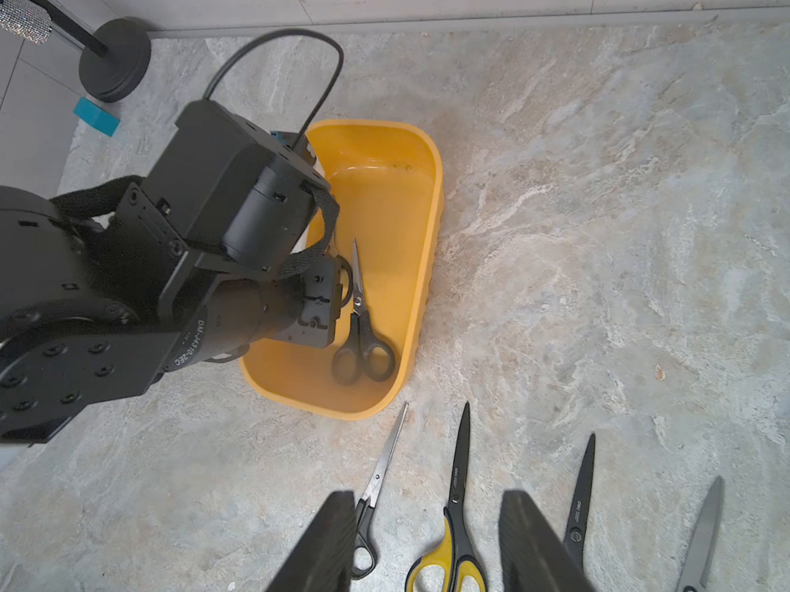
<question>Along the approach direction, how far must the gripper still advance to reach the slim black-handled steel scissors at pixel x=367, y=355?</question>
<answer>Approximately 253 millimetres.</answer>
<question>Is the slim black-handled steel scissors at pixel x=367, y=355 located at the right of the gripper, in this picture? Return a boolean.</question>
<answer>false</answer>
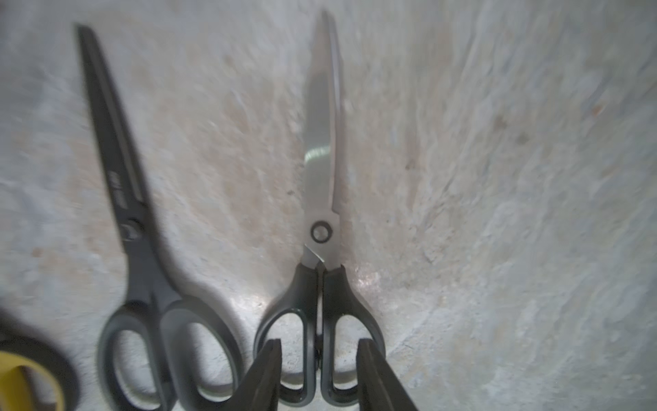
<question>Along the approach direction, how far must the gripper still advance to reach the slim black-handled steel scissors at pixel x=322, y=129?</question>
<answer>Approximately 44 millimetres.</answer>
